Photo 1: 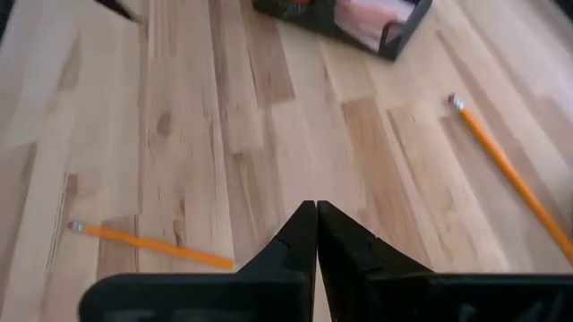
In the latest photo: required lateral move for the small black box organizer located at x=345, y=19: right
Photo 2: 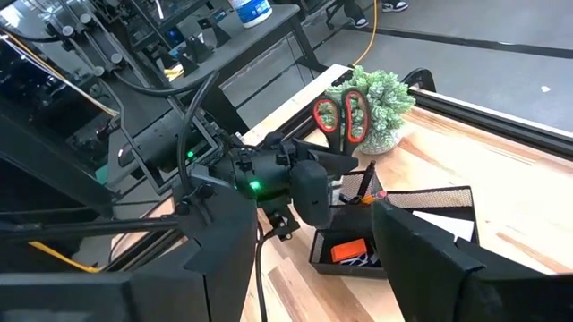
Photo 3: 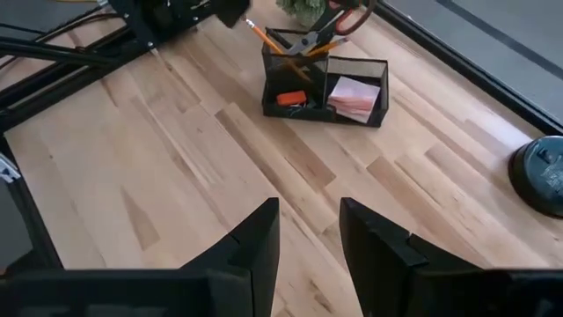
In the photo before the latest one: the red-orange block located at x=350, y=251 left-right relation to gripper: right
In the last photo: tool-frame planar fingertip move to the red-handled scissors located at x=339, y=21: right 2.6 inches and up 3.9 inches
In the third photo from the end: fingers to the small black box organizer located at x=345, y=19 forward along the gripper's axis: 10.9 inches
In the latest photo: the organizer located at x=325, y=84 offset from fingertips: right 2.1 inches, up 0.1 inches and forward 15.9 inches
